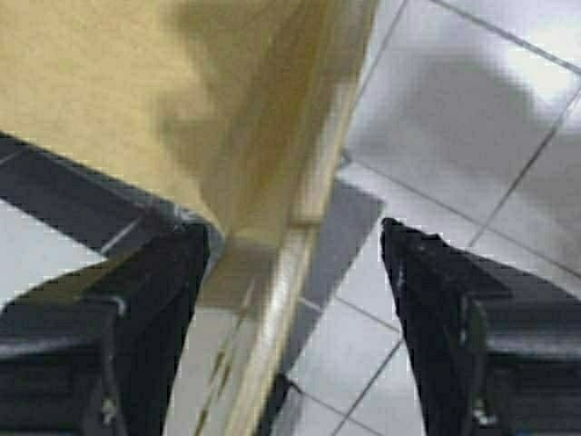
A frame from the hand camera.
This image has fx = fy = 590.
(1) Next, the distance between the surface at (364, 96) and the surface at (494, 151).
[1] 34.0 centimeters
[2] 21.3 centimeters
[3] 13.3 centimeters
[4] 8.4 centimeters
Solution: 2
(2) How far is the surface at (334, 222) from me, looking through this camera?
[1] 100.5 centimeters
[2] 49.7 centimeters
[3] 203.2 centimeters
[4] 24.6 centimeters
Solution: 1
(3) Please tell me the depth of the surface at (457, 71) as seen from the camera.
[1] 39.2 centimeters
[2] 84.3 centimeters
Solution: 2
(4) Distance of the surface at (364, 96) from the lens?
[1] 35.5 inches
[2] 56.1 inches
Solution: 1
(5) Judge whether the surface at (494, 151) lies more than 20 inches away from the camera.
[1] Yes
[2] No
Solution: 1
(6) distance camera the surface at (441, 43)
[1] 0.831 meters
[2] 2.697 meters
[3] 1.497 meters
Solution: 1
